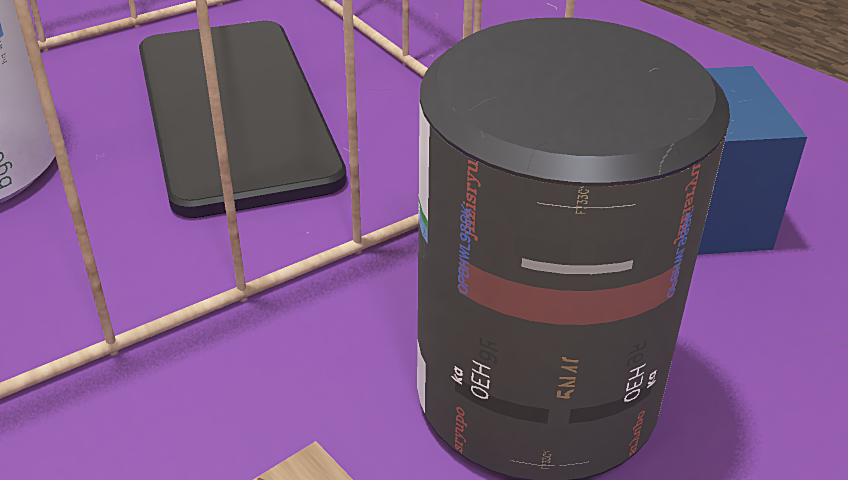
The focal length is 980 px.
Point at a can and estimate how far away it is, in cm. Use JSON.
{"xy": [558, 238], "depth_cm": 21.8}
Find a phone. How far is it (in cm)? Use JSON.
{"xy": [256, 120], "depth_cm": 40.9}
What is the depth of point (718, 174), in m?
0.334
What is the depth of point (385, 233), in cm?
35.7
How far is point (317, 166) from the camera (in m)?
0.383
